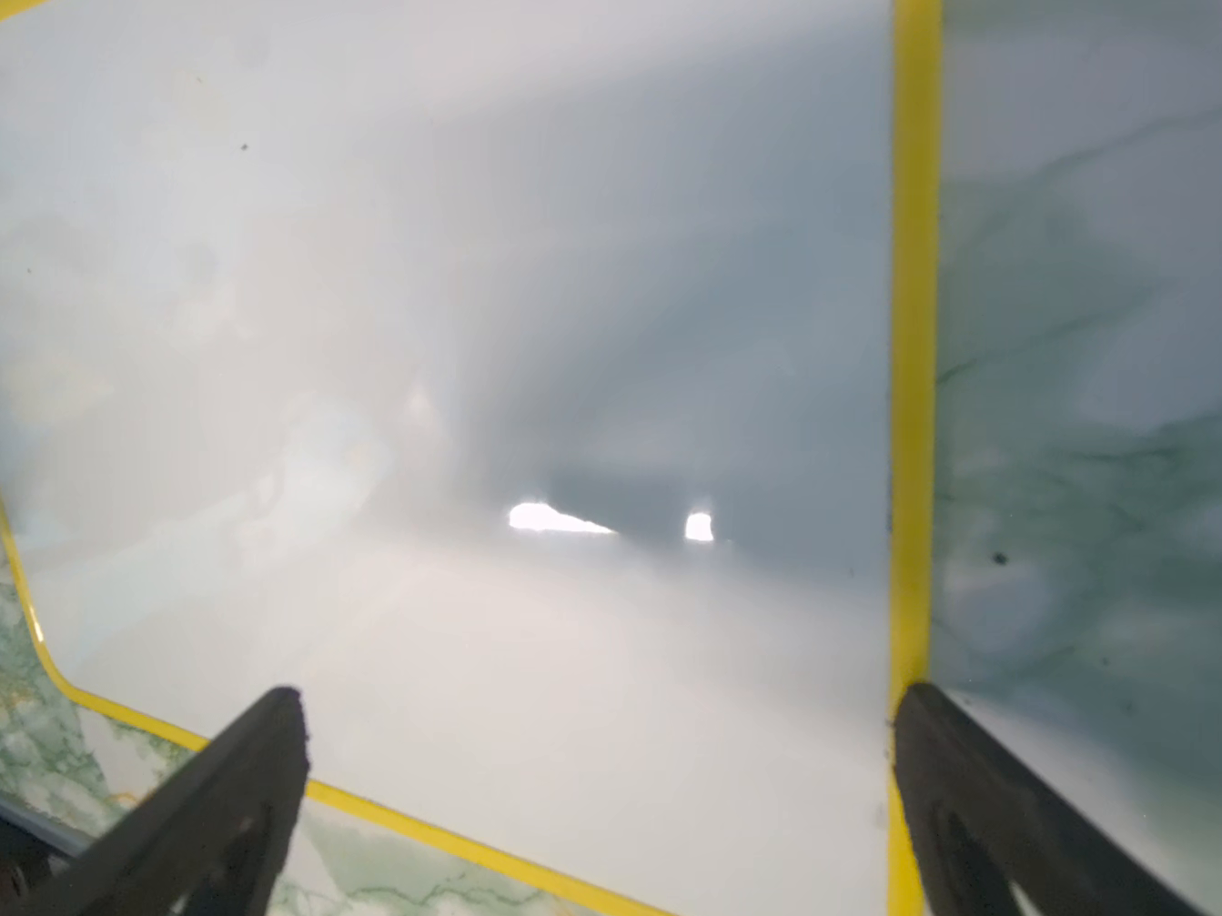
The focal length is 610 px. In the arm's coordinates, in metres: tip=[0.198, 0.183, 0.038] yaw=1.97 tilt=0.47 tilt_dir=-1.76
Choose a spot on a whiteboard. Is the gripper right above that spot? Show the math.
Whiteboard: at (400, 209)
Spot straight below the gripper: (642, 610)
Gap right in the image ≈ -0.053 m
Gap up in the image ≈ 0.075 m
Image right, in the arm's axes = (cos(yaw), sin(yaw)) = (cos(1.97), sin(1.97)) = (-0.389, 0.921)
Image up, in the arm's axes = (-sin(yaw), cos(yaw)) = (-0.921, -0.389)
Move = gap right * image right + gap up * image up = -0.053 * (-0.389, 0.921) + 0.075 * (-0.921, -0.389) = (-0.048, -0.078) m
Target = tip + move = (0.198, 0.183) + (-0.048, -0.078) = (0.150, 0.105) m
Distance to move = sqrt((-0.048)^2 + (-0.078)^2) = 0.092 m
Lined up (within 0.02 m)? 0.092 >= 0.02, so no
